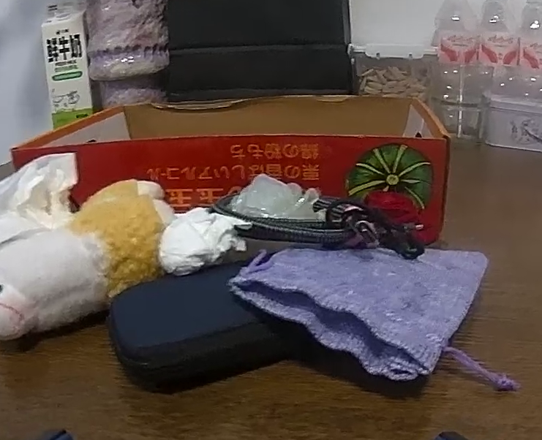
Checking: how far is the spot at pixel (408, 330) from my camera right now?
Options: 20.7cm | 42.3cm | 10.1cm | 4.9cm
20.7cm
Checking: how far is the spot at pixel (423, 291) from my camera right now?
Options: 24.5cm | 13.9cm
24.5cm
Checking: how far is the spot at pixel (417, 201) from my camera right now?
Options: 71.4cm | 36.6cm | 139.4cm
36.6cm
Checking: how far is the spot at pixel (453, 101) from my camera right now?
Options: 69.4cm | 334.5cm | 152.4cm | 734.4cm
69.4cm
Checking: how far is the spot at pixel (392, 189) from my camera right now?
Options: 36.6cm | 17.1cm
36.6cm
Checking: how far is the spot at pixel (275, 301) from my camera right now?
Options: 22.3cm | 13.0cm | 38.2cm | 65.4cm
22.3cm
